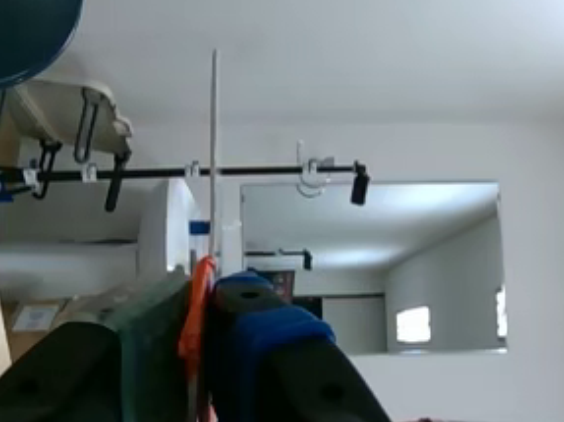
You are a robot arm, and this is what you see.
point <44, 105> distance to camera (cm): 213
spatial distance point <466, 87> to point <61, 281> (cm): 134
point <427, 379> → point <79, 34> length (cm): 148
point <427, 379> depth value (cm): 247
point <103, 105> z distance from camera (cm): 206
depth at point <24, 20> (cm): 52
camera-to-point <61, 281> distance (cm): 230
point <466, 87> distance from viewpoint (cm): 231
